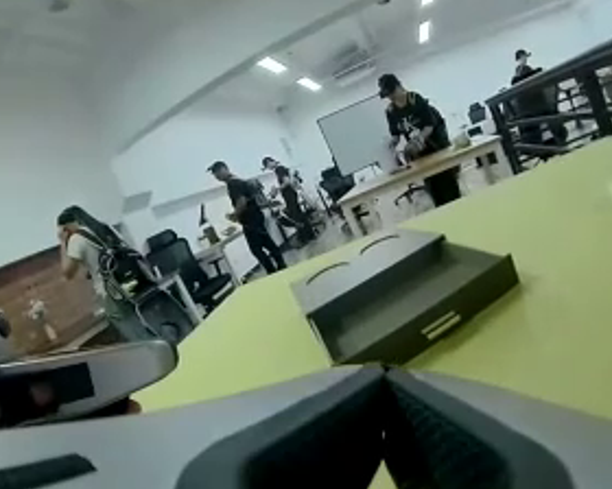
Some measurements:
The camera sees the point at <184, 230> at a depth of 416.6 cm.
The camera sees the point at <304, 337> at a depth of 49.8 cm.
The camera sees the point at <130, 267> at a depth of 221.4 cm.
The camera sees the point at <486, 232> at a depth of 51.0 cm.
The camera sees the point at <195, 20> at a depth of 261.1 cm.
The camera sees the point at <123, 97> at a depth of 314.2 cm.
